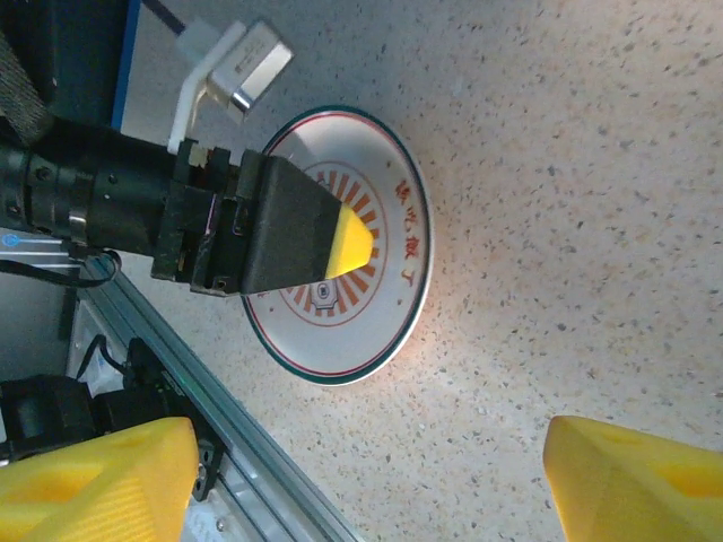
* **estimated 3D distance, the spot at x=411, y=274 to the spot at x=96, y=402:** 337 millimeters
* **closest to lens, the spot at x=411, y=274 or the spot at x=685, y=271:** the spot at x=685, y=271
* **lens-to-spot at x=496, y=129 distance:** 226 millimeters
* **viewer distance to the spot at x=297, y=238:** 188 millimeters
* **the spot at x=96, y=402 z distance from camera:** 409 millimeters
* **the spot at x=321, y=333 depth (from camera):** 304 millimeters
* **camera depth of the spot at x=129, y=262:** 528 millimeters
